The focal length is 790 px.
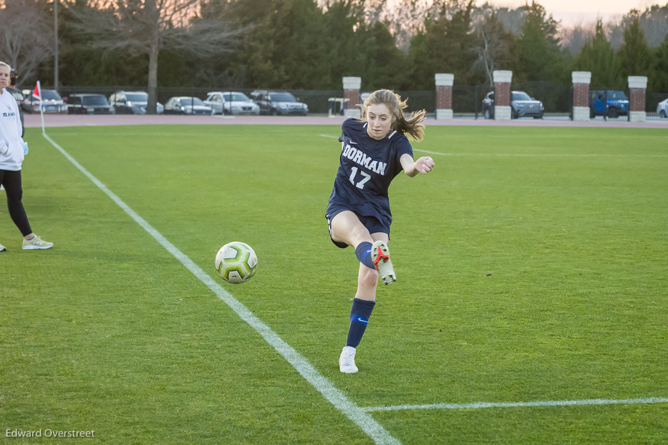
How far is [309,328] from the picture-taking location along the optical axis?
5.92 m

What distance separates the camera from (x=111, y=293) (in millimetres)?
6957

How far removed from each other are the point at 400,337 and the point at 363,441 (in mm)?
1840

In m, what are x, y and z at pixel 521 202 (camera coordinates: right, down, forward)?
(3.08, -0.33, 12.94)

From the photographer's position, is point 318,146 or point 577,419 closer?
point 577,419

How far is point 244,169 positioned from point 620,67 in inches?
2045

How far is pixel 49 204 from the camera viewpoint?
40.5 feet

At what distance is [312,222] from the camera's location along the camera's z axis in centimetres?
1091

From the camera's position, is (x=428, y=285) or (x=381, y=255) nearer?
(x=381, y=255)

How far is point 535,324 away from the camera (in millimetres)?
6074

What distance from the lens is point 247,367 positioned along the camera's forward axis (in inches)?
198

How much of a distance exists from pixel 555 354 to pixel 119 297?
367cm

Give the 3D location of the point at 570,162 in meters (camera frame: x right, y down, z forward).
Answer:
(6.09, -1.55, 20.30)

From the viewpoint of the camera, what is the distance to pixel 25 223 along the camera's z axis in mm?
8719

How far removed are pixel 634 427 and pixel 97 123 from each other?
39.4 m

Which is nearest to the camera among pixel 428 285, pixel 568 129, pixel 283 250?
pixel 428 285

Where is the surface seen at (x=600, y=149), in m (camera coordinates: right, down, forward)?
(8.48, -2.32, 25.11)

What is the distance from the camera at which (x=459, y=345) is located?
18.2 feet

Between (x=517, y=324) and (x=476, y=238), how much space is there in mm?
3724

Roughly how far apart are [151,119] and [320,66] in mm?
24933

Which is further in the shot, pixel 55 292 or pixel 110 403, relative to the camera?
pixel 55 292

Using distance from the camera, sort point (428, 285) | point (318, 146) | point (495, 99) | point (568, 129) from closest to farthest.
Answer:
point (428, 285)
point (318, 146)
point (568, 129)
point (495, 99)

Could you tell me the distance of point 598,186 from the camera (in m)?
15.2
